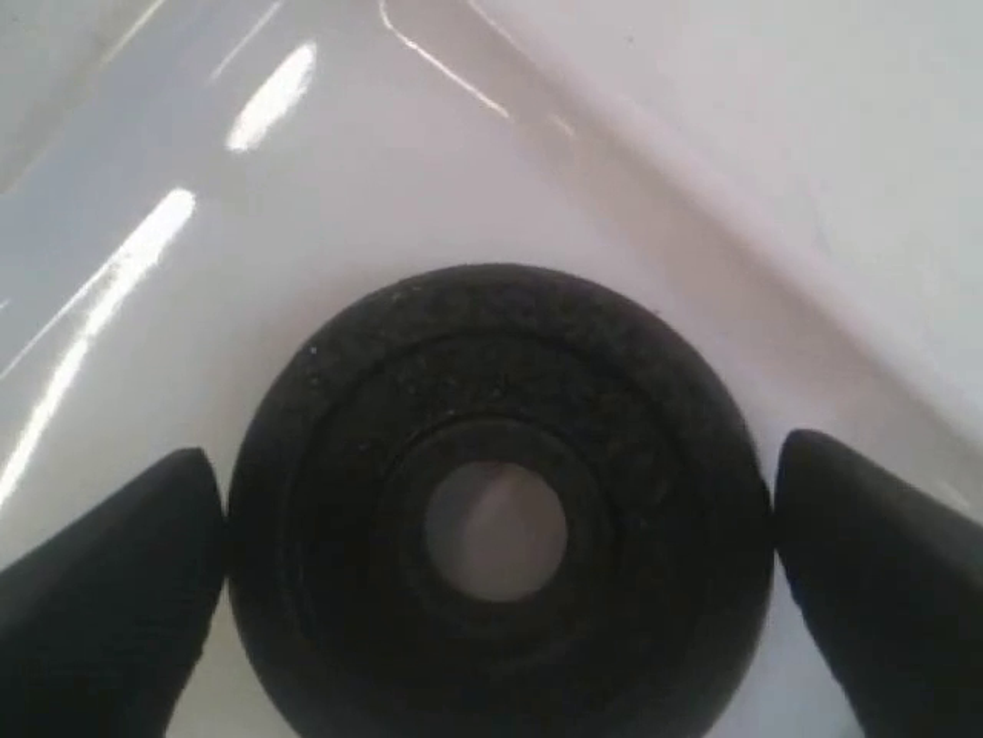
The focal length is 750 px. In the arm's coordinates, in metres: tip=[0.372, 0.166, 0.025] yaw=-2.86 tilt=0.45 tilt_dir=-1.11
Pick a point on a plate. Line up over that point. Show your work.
Plate: at (645, 494)
Going straight down, the gripper lands at: (490, 524)
Offset right in the picture ≈ 0.024 m
Offset up in the picture ≈ 0.009 m
Picture right, in the arm's axes = (cos(yaw), sin(yaw)) = (cos(-2.86), sin(-2.86)) = (-0.961, -0.278)
Picture up, in the arm's axes = (-sin(yaw), cos(yaw)) = (0.278, -0.961)
Move = offset right × picture right + offset up × picture up = 0.024 × (-0.961, -0.278) + 0.009 × (0.278, -0.961) = (-0.021, -0.015) m
Target = tip + move = (0.372, 0.166) + (-0.021, -0.015) = (0.351, 0.151) m
Distance to move = √((-0.021)² + (-0.015)²) = 0.026 m
Lined up before the move (within 0.02 m)? 0.026 ≥ 0.02, so no
